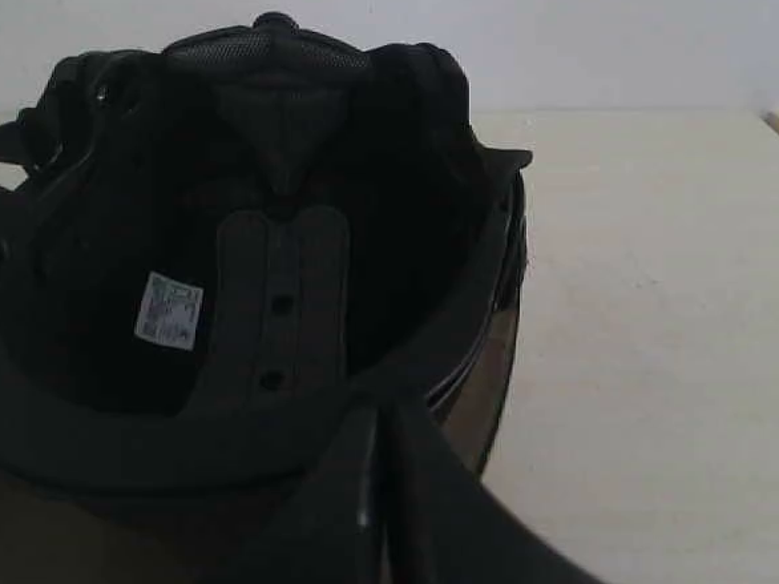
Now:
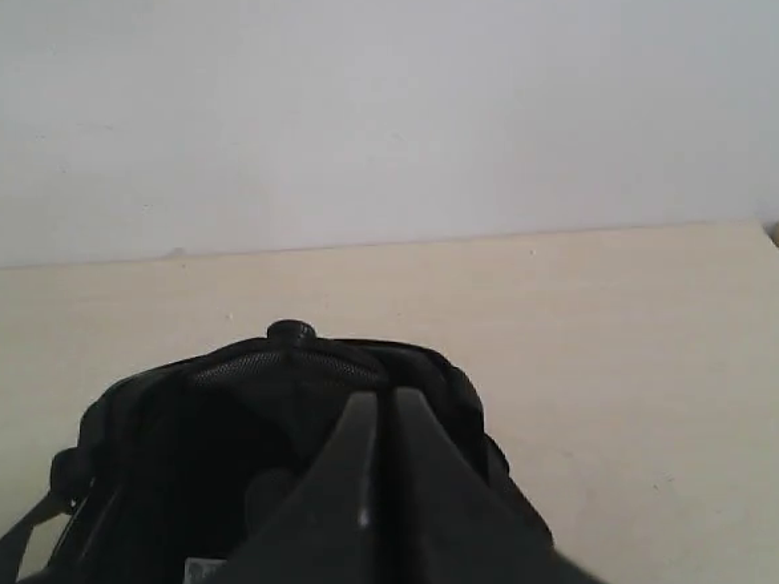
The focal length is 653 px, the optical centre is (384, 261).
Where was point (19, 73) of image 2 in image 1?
out of view
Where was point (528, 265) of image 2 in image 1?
[521, 131]
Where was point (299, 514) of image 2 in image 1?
on the gripper
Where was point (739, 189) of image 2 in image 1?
[736, 71]
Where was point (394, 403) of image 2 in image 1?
on the gripper
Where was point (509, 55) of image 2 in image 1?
out of view
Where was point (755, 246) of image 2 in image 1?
[750, 129]
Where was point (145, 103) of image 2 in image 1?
out of view
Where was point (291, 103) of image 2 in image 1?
out of view
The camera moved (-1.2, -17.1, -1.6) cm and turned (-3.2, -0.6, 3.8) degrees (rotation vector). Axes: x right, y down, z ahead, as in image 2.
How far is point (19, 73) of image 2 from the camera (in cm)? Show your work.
In image 1: out of view, so can't triangulate
Depth ≈ 54.7 cm
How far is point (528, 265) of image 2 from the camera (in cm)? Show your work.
In image 1: (521, 131)
Lens distortion: small
Without the rotation = (521, 131) rotated by (3.2, 0.6, -3.8) degrees = (520, 83)
Shift in y = 83 - 265 = -182 px
Pixels from centre = 83 - 261 = -178 px
Depth = (focal length × move down - pixels from centre × move ahead) / shift = (653 × (-17.1) - (-178) × (-1.6)) / (-182) = (-11166.3 - 284.8) / (-182) = -11451.1 / (-182) = 62.9 cm
